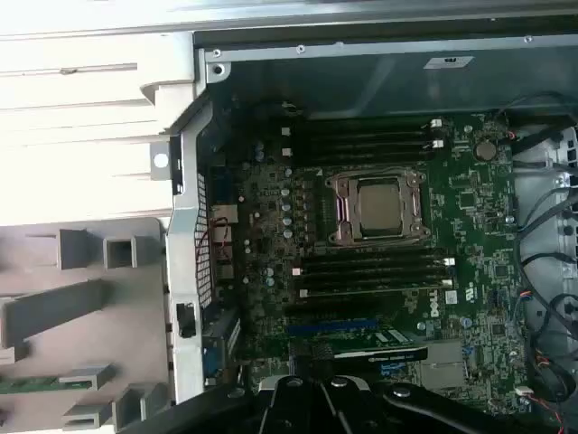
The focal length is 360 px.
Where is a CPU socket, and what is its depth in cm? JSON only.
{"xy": [377, 201], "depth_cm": 35.4}
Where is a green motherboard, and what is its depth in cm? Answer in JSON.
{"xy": [426, 279], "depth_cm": 35.7}
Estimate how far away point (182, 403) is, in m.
0.101
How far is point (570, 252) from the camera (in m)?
0.362
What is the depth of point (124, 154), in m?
0.376
